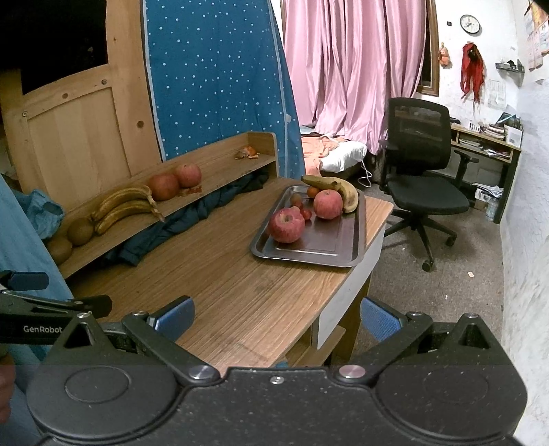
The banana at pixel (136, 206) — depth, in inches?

Around 19 inches.

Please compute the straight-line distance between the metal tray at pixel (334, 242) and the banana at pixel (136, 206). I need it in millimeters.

roughly 422 millimeters

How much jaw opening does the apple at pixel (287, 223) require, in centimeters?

Just about 7 centimeters.

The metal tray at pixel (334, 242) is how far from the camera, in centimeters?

Looks like 49 centimeters.

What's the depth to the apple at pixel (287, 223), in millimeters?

It's 472 millimeters away.

